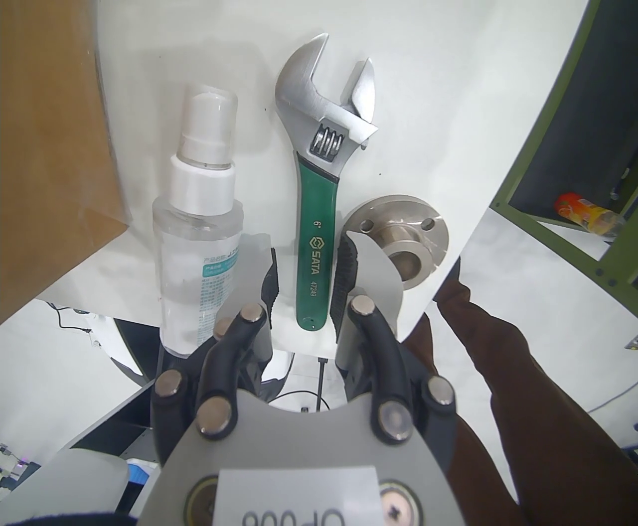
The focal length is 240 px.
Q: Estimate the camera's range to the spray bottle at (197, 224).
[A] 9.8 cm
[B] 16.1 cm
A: A
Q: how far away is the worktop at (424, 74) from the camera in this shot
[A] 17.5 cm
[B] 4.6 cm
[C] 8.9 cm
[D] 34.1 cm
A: C
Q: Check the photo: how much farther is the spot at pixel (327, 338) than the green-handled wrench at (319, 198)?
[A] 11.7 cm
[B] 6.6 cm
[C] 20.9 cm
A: B
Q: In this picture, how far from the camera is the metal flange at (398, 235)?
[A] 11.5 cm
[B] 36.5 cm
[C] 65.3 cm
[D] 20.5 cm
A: A
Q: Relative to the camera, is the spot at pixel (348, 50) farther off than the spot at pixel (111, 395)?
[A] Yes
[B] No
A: B
